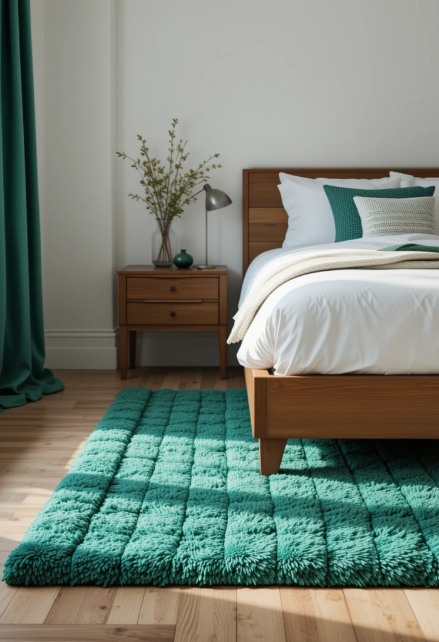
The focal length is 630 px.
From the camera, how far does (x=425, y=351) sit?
186cm

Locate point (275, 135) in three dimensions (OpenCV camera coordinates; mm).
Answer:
(323, -1072, 3662)

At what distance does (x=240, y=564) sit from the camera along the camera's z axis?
144 cm

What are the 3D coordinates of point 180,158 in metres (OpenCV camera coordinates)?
(-0.23, -0.94, 3.68)

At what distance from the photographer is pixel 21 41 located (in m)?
3.02

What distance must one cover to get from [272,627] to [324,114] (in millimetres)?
3024

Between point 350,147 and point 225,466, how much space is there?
2306 millimetres

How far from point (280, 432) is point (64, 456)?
81 cm

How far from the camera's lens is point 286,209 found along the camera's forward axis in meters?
3.54

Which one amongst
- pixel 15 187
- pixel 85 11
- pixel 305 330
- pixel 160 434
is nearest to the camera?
pixel 305 330

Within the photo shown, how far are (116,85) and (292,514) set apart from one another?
9.26 feet

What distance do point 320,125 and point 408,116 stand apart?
0.51 m

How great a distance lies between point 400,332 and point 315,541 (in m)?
0.66

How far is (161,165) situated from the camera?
12.1ft

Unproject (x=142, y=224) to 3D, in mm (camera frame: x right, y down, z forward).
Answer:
(-459, -572, 3764)

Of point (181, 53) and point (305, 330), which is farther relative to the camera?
point (181, 53)

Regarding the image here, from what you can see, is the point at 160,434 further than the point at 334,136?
No

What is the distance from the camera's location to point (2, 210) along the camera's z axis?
2771 millimetres

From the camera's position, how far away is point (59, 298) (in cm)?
366

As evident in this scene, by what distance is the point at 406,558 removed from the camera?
57.6 inches

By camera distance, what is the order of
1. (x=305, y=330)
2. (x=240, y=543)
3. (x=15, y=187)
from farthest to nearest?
1. (x=15, y=187)
2. (x=305, y=330)
3. (x=240, y=543)

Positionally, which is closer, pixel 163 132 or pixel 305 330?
pixel 305 330

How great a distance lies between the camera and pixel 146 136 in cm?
367
